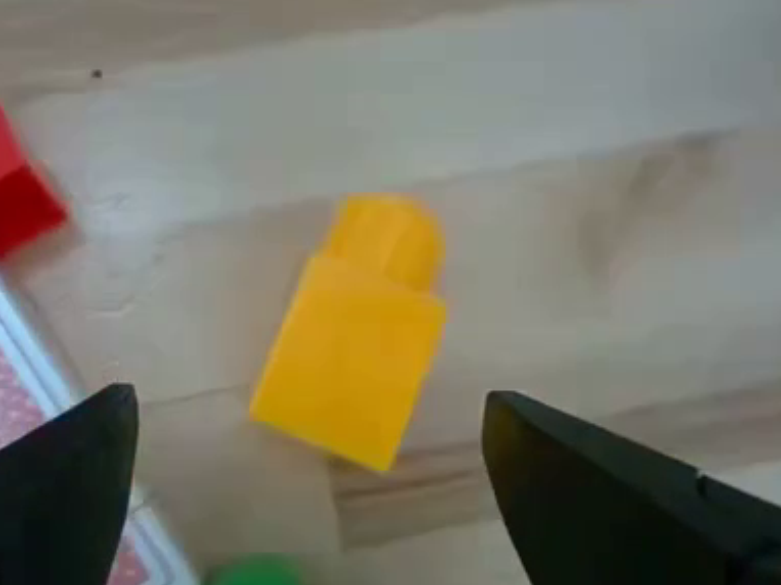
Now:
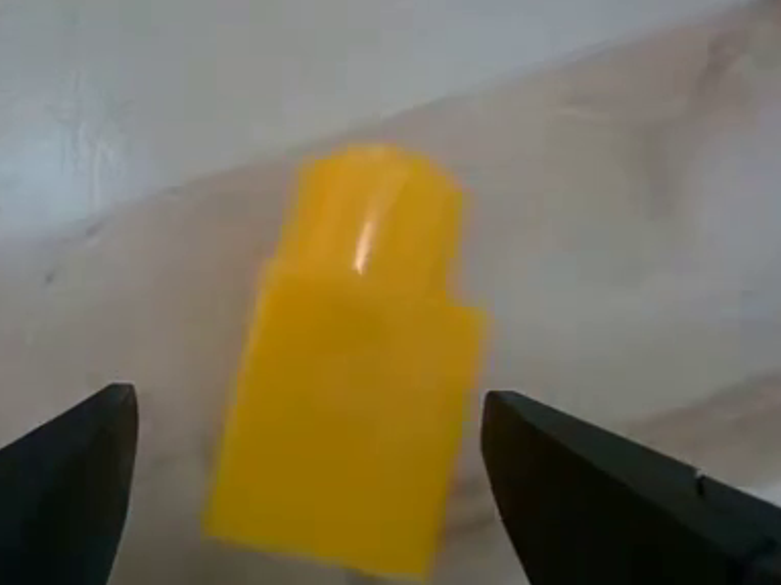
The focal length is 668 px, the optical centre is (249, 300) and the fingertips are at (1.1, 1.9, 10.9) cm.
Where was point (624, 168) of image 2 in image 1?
[571, 241]
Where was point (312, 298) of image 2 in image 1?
[340, 282]
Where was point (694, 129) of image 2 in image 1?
[624, 221]
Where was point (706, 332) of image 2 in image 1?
[619, 365]
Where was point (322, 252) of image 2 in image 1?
[349, 254]
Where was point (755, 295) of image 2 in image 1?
[658, 344]
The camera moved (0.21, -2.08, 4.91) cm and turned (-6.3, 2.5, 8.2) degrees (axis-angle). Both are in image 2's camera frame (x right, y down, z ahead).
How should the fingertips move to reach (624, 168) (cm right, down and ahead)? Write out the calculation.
In image 1: (571, 241)
Lens distortion: small
Without the rotation = (571, 241) rotated by (6.3, -2.5, -8.2) degrees = (525, 124)
Parallax in x = 525 - 624 = -99 px
Pixels from centre = 525 - 249 = 276 px
Depth = (focal length * move right - pixels from centre * move ahead) / parallax = (668 * 0.21 - 276 * 4.91) / (-99) = (140.28 - 1355.16) / (-99) = -1214.88 / (-99) = 12.3 cm
Right of the camera = (x - centre x) * depth / focal length = (624 - 249) * 12.3 / 668 = 6.9 cm
Down from the camera = (y - centre y) * depth / focal length = (168 - 300) * 12.3 / 668 = -2.4 cm
From the fingertips = (right, down, depth) - fingertips = (6.9, -2.4, 12.3) - (1.1, 1.9, 10.9) = (5.8, -4.3, 1.4) cm
Between the fingers? no
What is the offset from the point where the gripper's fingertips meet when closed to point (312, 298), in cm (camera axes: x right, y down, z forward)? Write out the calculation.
In image 1: (340, 282)
Lens distortion: small
Without the rotation = (340, 282) rotated by (6.3, -2.5, -8.2) degrees = (303, 198)
Parallax in y = 198 - 298 = -100 px
Pixels from centre = 198 - 300 = -102 px
Depth = (focal length * move down - pixels from centre * move ahead) / parallax = (668 * (-2.08) - (-102) * 4.91) / (-100) = (-1389.44 - (-500.82)) / (-100) = -888.62 / (-100) = 8.9 cm
Right of the camera = (x - centre x) * depth / focal length = (312 - 249) * 8.9 / 668 = 0.8 cm
Down from the camera = (y - centre y) * depth / focal length = (298 - 300) * 8.9 / 668 = 0.0 cm
From the fingertips = (right, down, depth) - fingertips = (0.8, 0.0, 8.9) - (1.1, 1.9, 10.9) = (-0.3, -1.9, -2.0) cm
Between the fingers? no
